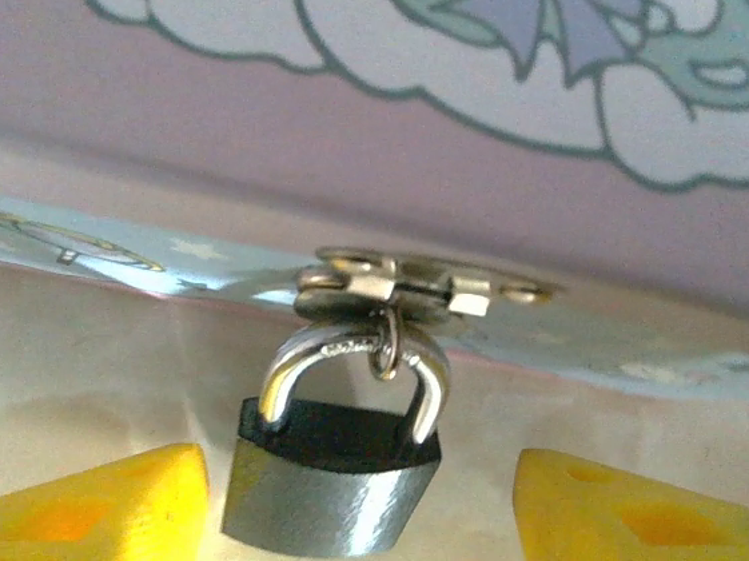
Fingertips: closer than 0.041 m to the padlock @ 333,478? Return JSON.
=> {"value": true}
